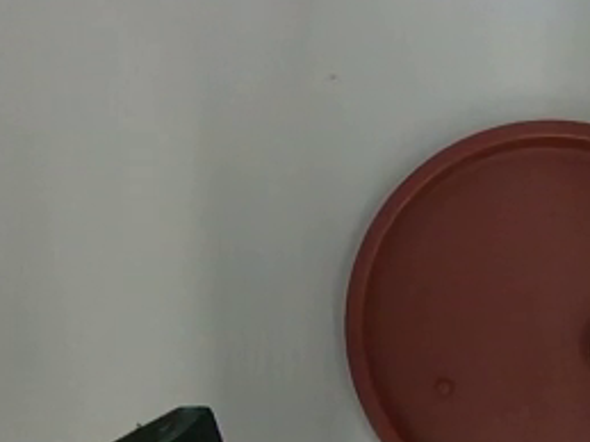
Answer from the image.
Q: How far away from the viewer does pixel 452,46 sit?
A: 0.334 meters
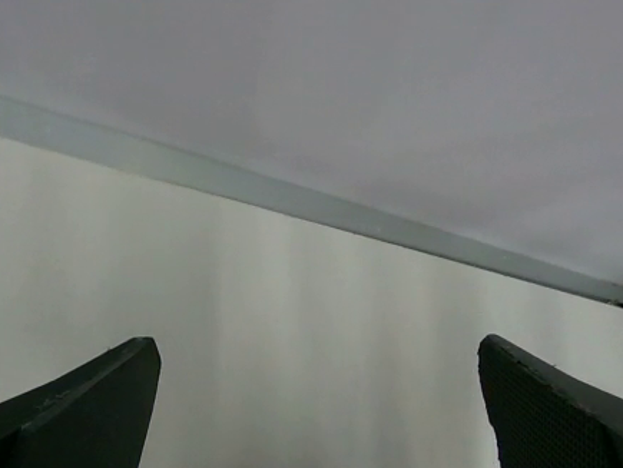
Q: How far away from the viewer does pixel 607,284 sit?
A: 0.641 meters
